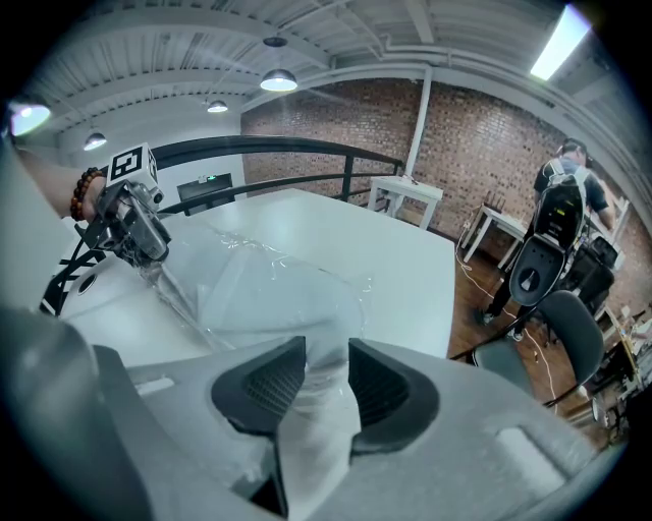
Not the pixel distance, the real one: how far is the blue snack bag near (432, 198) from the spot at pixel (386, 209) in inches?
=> I don't see any blue snack bag in this image.
I want to know how far the bag near (275, 295) is from the camera. Answer in inches.
=> ~6.9 inches
